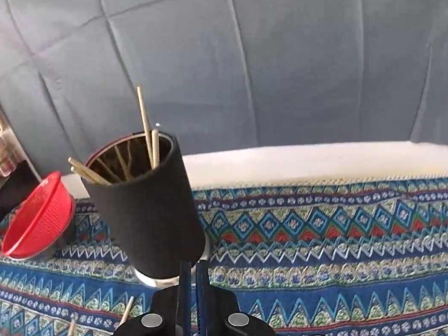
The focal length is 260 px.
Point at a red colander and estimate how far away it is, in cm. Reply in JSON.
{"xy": [42, 219], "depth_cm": 35.3}
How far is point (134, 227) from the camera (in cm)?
25.9
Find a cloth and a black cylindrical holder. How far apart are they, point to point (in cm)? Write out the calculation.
Cloth: pixel (392, 269), depth ~ 24.6 cm
Black cylindrical holder: pixel (150, 217), depth ~ 25.3 cm
Gap across the image ~ 29.9 cm
Depth gap = 25.3 - 24.6 = 0.7 cm
Total distance = sqrt(gap across the image**2 + depth gap**2) = sqrt(29.9**2 + 0.7**2) = 29.9 cm
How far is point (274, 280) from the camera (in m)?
0.29
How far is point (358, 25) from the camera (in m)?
0.28
